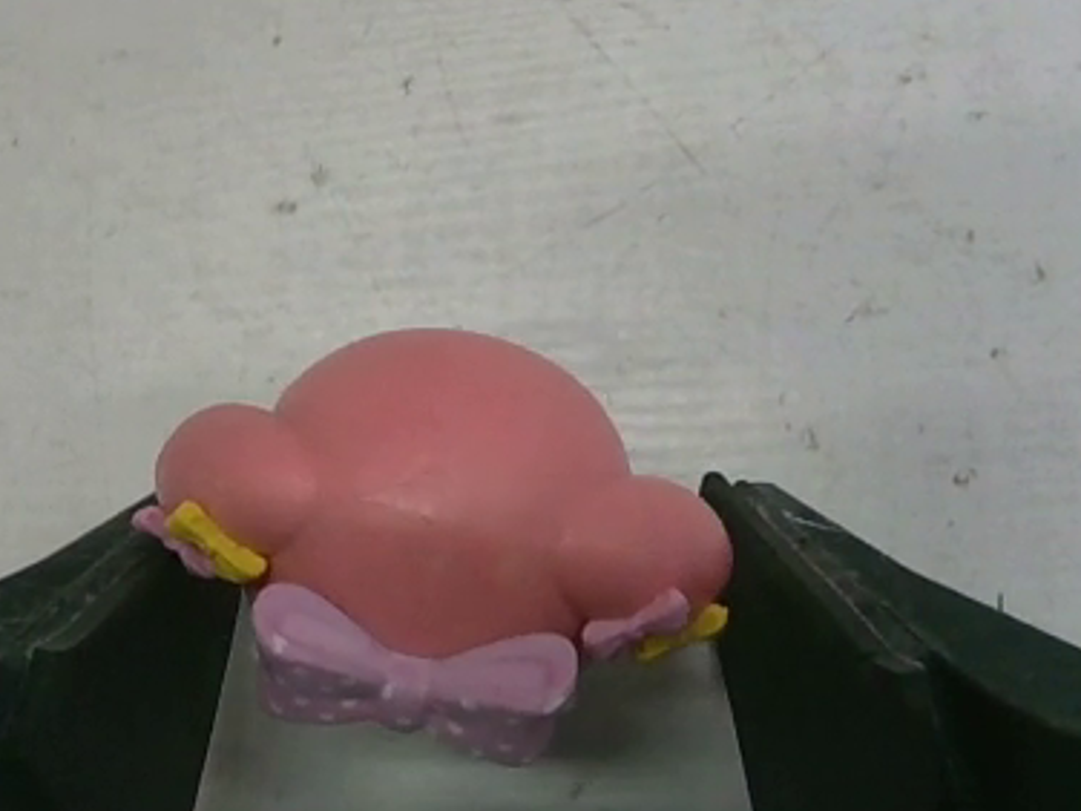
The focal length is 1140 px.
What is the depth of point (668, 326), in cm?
15.8
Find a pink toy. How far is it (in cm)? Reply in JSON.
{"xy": [438, 519], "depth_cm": 10.7}
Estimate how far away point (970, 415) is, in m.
0.149
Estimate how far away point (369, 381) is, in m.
0.120
